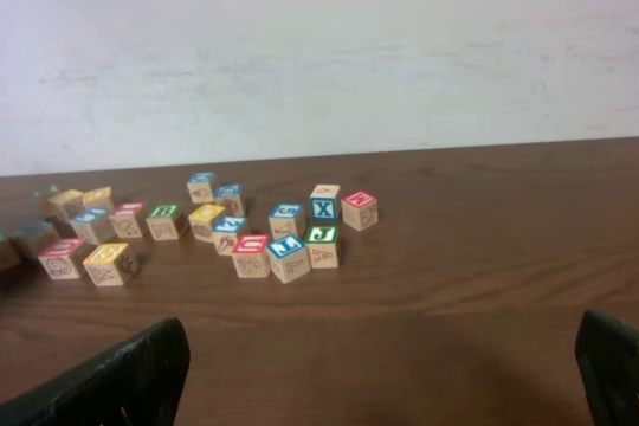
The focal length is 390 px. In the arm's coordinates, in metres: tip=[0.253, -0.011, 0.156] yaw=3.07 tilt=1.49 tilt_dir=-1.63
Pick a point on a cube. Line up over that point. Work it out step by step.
Cube: pixel (111, 265)
Where the gripper would land: below the image
Gap right in the image ≈ -0.259 m
Gap up in the image ≈ 0.219 m
Image right, in the arm's axes = (cos(yaw), sin(yaw)) = (cos(3.07), sin(3.07)) = (-0.997, 0.072)
Image up, in the arm's axes = (-sin(yaw), cos(yaw)) = (-0.072, -0.997)
Move = gap right × image right + gap up × image up = -0.259 × (-0.997, 0.072) + 0.219 × (-0.072, -0.997) = (0.242, -0.237) m
Target = tip + move = (0.253, -0.011) + (0.242, -0.237) = (0.495, -0.248) m
Distance to move = √(0.242² + (-0.237)²) = 0.339 m
Already lined up (within 0.02 m)? 0.339 ≥ 0.02, so no
